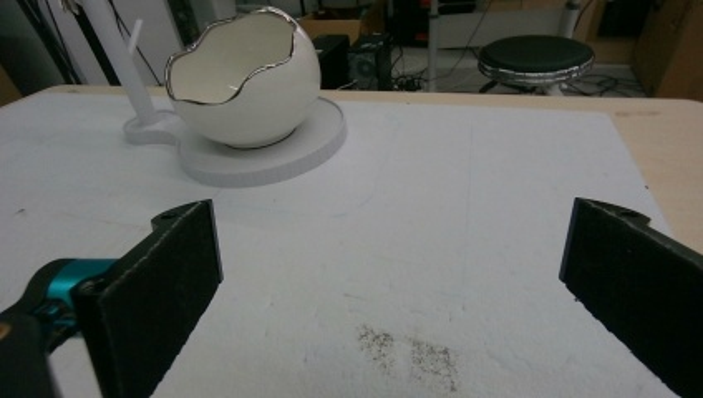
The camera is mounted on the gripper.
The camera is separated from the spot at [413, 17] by 256.1 centimeters.
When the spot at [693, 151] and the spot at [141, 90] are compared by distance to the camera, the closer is the spot at [693, 151].
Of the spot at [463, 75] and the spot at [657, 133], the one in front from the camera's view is the spot at [657, 133].
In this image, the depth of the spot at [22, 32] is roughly 156.7 centimeters.
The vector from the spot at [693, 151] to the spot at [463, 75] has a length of 197.6 centimeters.
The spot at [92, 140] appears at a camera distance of 41.5 centimeters.
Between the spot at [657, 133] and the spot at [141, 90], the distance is 50.5 centimeters.
